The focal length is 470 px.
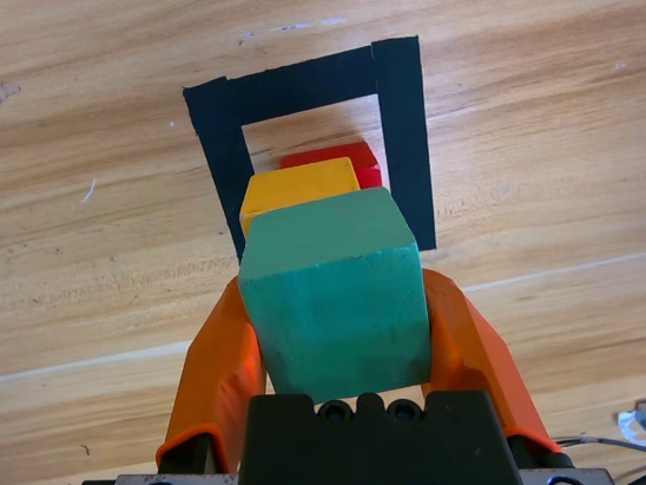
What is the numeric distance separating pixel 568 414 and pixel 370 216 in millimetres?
267

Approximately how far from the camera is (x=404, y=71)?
0.204m

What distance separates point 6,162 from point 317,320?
0.185m

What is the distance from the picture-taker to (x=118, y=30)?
19.0cm

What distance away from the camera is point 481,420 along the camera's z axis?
0.076 meters

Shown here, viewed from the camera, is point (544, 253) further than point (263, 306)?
Yes

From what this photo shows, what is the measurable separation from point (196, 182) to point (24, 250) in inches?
3.86

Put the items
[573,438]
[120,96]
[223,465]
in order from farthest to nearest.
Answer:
[573,438] > [120,96] > [223,465]

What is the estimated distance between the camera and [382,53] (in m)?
0.200

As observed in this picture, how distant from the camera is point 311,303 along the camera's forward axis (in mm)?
108

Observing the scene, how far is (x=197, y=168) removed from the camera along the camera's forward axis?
0.712 feet

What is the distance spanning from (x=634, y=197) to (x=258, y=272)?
218 millimetres

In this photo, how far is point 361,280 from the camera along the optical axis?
10.6cm

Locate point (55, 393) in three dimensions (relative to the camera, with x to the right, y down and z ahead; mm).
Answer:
(-163, 92, 272)

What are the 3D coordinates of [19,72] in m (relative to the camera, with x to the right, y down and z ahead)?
(-0.129, -0.072, 0.194)

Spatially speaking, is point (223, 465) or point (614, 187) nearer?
point (223, 465)

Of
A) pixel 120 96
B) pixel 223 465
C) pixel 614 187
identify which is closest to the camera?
pixel 223 465

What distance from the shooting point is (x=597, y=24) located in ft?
0.655

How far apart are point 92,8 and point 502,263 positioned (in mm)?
225

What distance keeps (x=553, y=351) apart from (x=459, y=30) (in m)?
0.192

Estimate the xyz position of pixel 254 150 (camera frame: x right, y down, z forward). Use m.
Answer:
(-0.032, -0.042, 0.215)

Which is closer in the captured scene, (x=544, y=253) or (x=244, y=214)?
(x=244, y=214)

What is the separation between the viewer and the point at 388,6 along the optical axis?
192mm
